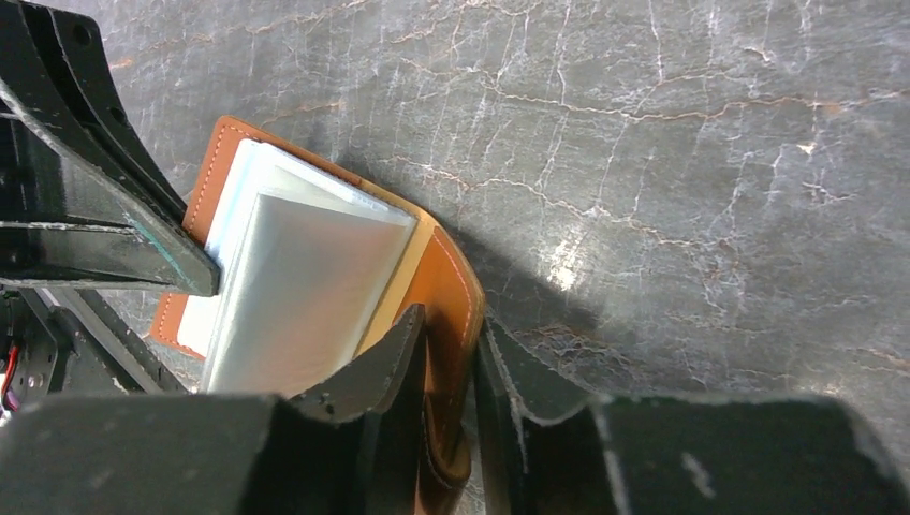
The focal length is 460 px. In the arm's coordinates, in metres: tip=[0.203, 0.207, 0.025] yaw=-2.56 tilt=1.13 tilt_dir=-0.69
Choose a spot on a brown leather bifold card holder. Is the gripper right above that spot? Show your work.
Brown leather bifold card holder: at (434, 279)
Where the gripper would land: (474, 314)
Error right in the image ≈ -0.003 m
Error up in the image ≈ 0.010 m
Image right, in the arm's axes = (cos(yaw), sin(yaw)) = (cos(-2.56), sin(-2.56)) = (-0.836, -0.549)
Image up, in the arm's axes = (-sin(yaw), cos(yaw)) = (0.549, -0.836)
Move = error right × image right + error up × image up = -0.003 × (-0.836, -0.549) + 0.010 × (0.549, -0.836) = (0.008, -0.007) m
New position = tip + move = (0.203, 0.207) + (0.008, -0.007) = (0.211, 0.200) m
Length of the move = √(0.008² + (-0.007)²) = 0.011 m
Lined up (within 0.02 m)? 0.011 < 0.02, so yes
